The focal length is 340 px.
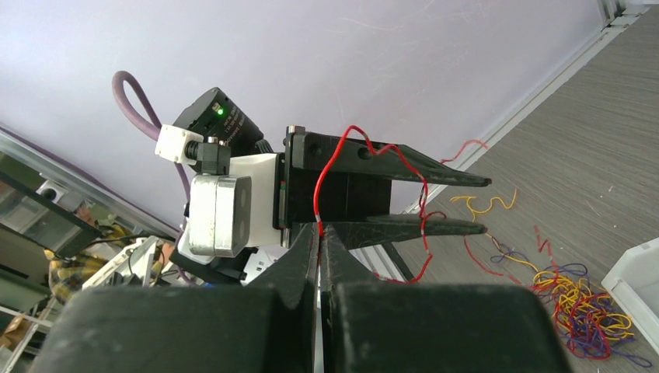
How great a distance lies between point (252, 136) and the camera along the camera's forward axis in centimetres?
26.9

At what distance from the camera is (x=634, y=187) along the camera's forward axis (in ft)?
1.613

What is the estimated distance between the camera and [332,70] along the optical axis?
668 mm

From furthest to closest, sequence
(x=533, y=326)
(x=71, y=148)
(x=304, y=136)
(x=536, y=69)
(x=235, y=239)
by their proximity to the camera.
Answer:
(x=536, y=69)
(x=71, y=148)
(x=304, y=136)
(x=235, y=239)
(x=533, y=326)

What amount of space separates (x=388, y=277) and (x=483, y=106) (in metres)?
0.456

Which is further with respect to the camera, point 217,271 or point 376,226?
point 217,271

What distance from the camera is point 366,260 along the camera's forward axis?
2.579 feet

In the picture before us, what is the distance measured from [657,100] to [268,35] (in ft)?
2.176

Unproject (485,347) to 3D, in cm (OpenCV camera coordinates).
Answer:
(1.5, 1.4, 3.1)

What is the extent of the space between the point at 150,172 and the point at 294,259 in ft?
2.211

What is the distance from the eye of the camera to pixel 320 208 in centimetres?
22.0

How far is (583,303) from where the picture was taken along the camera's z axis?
1.363 ft

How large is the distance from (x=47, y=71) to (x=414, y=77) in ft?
2.218

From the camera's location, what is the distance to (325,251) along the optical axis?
0.358ft

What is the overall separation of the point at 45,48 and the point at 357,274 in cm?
69.8

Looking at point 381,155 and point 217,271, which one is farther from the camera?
point 217,271

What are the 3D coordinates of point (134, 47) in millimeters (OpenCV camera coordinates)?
(-328, -246, 570)

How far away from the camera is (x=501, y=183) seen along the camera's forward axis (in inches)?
25.86

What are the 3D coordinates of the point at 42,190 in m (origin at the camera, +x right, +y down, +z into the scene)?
(-0.507, 0.000, 0.595)

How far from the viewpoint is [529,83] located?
2.588 ft

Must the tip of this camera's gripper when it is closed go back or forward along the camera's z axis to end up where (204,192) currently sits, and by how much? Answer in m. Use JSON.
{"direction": "forward", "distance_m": 0.021}

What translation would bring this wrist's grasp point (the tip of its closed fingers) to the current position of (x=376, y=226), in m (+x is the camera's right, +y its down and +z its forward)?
(0.035, 0.005, 0.064)

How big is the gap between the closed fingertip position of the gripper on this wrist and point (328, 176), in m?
0.077

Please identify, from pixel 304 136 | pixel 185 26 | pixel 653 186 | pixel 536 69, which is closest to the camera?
pixel 304 136

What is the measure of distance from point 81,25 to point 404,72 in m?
0.587

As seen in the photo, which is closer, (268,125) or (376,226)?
(376,226)

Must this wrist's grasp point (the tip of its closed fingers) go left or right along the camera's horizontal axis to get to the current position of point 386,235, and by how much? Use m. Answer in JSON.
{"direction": "right", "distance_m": 0.042}
